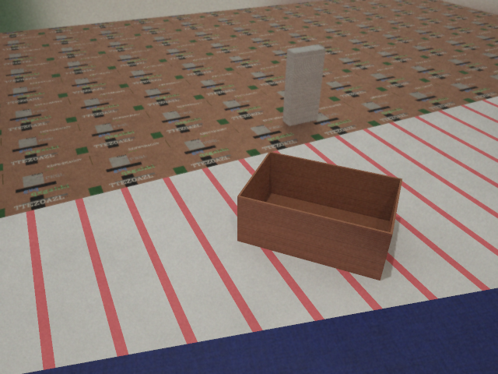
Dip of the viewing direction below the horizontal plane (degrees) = 35
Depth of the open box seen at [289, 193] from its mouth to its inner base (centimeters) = 5
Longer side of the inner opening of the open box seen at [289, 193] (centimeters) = 12
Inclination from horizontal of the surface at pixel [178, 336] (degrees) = 0
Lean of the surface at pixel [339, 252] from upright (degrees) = 0
